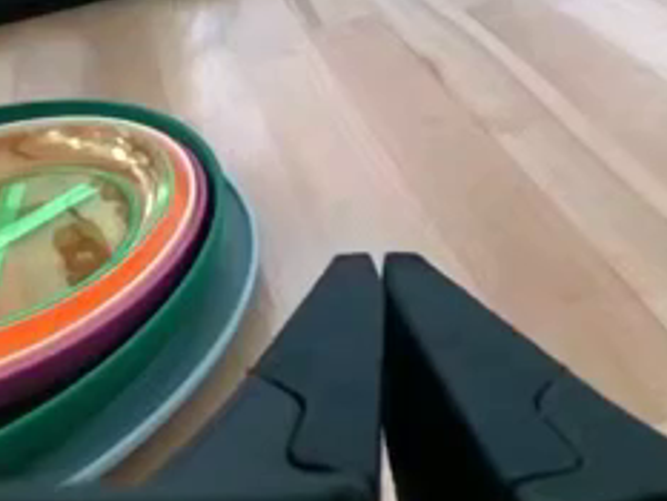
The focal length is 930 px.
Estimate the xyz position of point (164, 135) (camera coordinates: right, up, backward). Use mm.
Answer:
(-73, 49, -402)

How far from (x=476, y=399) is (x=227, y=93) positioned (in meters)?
0.463

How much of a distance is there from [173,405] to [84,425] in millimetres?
28

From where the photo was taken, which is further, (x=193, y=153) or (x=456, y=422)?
(x=193, y=153)

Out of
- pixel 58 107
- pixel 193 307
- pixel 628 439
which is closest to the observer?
pixel 628 439

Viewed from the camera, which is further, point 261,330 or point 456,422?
point 261,330

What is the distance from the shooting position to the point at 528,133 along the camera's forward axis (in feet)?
1.421

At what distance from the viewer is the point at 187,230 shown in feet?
1.133

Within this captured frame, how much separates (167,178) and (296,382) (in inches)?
12.08

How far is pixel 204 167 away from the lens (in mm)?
384

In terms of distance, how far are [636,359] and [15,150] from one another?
0.265m

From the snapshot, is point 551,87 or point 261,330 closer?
point 261,330

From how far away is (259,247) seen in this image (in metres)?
0.390

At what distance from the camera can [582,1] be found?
21.55 inches

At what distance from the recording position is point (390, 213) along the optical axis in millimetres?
395

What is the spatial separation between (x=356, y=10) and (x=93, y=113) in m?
0.226

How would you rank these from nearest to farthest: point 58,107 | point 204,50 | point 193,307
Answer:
point 193,307
point 58,107
point 204,50

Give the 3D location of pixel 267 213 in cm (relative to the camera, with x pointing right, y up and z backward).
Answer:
(-2.9, 1.7, -41.0)

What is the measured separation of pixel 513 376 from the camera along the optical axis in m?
0.078

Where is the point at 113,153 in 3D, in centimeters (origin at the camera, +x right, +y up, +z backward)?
(-9.3, 4.1, -39.4)

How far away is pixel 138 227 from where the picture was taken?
0.354 metres

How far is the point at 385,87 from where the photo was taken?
0.496 metres

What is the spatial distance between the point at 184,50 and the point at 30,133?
0.201m
